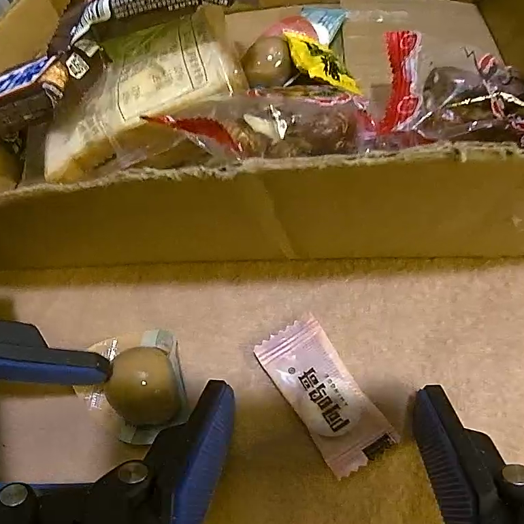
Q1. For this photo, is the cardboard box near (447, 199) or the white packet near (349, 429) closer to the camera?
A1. cardboard box

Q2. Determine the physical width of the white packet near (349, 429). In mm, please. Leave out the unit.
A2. 20

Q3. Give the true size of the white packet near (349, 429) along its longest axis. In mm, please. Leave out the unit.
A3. 48

